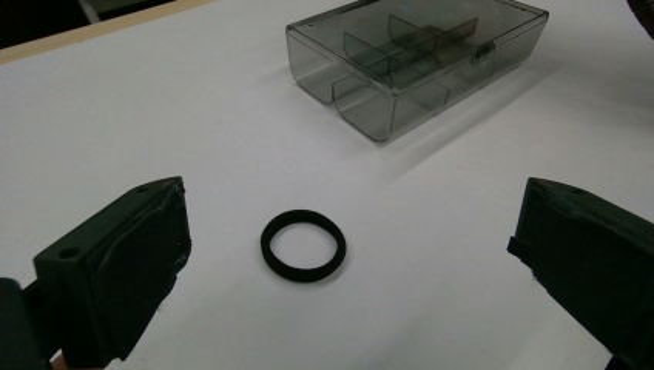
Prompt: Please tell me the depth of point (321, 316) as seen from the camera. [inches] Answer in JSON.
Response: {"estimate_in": 6.4}

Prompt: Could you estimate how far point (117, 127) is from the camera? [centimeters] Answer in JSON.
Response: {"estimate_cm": 26.4}

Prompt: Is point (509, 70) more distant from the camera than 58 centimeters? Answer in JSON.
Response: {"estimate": false}

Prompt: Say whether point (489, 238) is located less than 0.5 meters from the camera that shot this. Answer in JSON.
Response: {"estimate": true}

